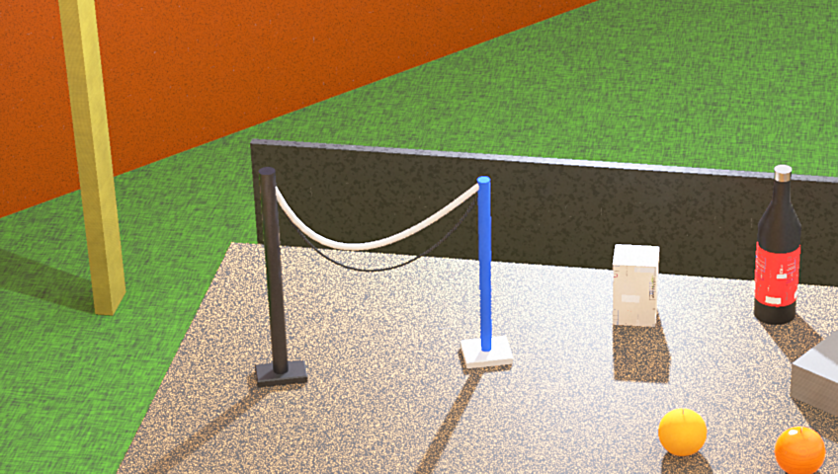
need distance the bottle at (778, 255) to the spot at (197, 296)
(in feet) Answer: 7.2 ft.
Find which of the spot at (197, 296) and the bottle at (778, 255) lies farther from the camera. Answer: The spot at (197, 296).
I need to know: is the spot at (456, 14) over 40 ft from the camera? Answer: No.
please estimate depth for the box at (634, 285)
(in feet) Answer: 13.7 ft.
What depth does the camera see the spot at (26, 417) at in feet? Answer: 18.1 ft.
What's the camera depth reading for the spot at (805, 469) in feet? Answer: 12.4 ft.
